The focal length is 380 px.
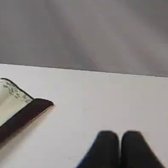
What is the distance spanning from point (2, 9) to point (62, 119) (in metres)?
1.020

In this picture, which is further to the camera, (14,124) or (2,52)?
(2,52)

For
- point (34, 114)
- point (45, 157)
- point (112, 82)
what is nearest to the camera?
point (45, 157)

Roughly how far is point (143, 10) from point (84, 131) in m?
1.033

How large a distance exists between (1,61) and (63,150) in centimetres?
114.3

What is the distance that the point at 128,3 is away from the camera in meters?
1.460

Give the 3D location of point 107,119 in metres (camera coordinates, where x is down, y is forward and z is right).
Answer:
(0.051, 0.555, 0.034)

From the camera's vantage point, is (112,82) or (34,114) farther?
(112,82)

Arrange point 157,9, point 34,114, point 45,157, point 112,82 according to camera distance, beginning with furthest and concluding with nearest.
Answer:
point 157,9 > point 112,82 > point 34,114 > point 45,157

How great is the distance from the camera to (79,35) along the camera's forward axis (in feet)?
4.993

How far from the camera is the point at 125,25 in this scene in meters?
1.500

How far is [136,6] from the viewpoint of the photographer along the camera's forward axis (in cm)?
146.6

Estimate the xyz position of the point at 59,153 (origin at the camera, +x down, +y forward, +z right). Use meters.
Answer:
(0.085, 0.480, -0.029)

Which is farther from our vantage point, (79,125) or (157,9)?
(157,9)

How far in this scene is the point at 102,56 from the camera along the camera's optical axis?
1.560 m

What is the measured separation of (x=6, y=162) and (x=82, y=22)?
1085 mm

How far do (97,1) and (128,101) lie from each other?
0.924 metres

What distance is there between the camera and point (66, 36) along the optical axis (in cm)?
152.4

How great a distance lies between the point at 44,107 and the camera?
573mm

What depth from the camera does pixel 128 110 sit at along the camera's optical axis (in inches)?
22.92

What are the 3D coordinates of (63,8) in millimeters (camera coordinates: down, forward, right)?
(-290, 1474, -77)

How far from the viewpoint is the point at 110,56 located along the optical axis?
155.9 centimetres

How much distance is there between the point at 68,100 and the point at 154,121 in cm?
13.9
